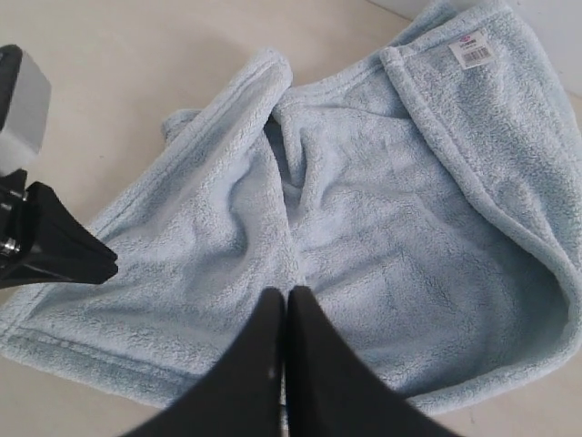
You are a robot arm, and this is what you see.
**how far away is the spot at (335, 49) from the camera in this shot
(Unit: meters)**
0.511 meters.

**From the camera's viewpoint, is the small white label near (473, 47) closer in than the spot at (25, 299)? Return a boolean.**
False

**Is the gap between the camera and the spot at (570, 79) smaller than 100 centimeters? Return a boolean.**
True

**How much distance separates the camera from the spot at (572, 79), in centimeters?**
46.4 centimeters.

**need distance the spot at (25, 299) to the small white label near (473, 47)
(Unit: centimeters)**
43.0 centimeters.

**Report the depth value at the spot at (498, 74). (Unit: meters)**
0.411 meters.

